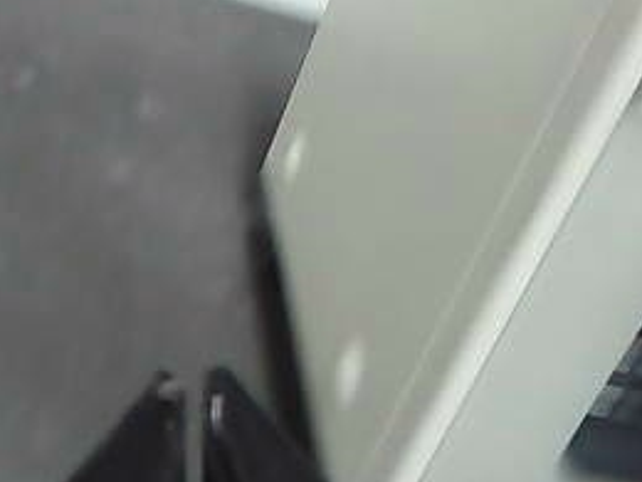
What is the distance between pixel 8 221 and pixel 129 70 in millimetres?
181

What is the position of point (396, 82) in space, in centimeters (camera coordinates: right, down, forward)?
(2.4, -5.0, 35.6)

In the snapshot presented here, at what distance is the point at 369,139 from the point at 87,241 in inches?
5.60

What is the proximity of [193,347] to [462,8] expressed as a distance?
0.170 metres

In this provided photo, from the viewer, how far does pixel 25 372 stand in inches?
14.63

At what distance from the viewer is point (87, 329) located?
40.3 centimetres

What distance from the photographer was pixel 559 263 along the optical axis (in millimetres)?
269

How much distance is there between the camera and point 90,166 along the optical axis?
498mm

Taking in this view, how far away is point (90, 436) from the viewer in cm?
35.9

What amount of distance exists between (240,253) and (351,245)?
0.432 feet

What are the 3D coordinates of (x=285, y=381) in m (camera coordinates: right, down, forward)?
(-0.014, 0.052, 0.423)

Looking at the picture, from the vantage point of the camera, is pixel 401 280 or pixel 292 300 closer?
pixel 401 280

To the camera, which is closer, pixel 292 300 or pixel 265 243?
pixel 292 300

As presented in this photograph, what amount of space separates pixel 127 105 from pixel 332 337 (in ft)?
0.813

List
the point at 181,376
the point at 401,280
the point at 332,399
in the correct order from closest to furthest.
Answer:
the point at 401,280 < the point at 332,399 < the point at 181,376

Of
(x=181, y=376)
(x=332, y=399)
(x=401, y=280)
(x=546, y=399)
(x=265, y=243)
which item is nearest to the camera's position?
(x=546, y=399)

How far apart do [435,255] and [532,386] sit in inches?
1.58

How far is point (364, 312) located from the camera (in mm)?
340

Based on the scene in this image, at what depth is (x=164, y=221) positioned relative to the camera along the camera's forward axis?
0.483m

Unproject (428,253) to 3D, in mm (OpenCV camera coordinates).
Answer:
(29, 3, 307)

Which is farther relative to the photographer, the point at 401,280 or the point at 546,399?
the point at 401,280

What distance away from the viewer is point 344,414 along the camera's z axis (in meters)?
0.338

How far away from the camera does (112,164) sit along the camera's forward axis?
50.7 centimetres
